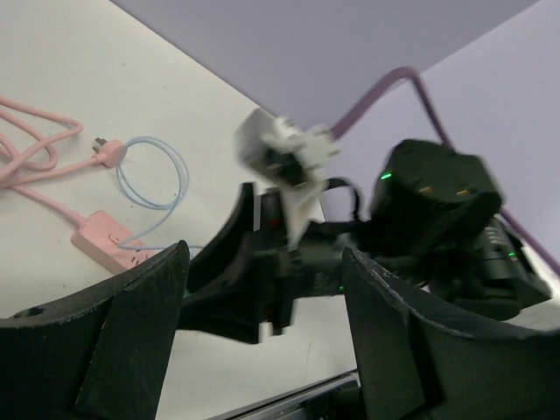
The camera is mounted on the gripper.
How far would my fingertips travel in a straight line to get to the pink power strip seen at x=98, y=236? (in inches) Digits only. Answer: 12.2
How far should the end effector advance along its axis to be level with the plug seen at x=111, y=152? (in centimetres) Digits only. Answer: 26.0
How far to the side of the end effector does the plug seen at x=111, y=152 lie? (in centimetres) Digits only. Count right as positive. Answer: -21.6
